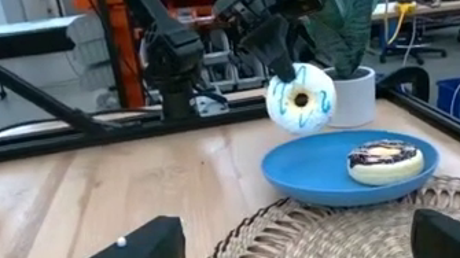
Seen from the camera, which direction should I sweep my arm to get from the white-frosted donut at x=385, y=162 over to the white donut at x=302, y=98: right or left?
1) right
2) left
2) left
If this photo were flipped vertically, top to bottom, would the white-frosted donut at x=385, y=162 be on the right or left side of the white donut at x=302, y=98?
1) right
2) left
1) right
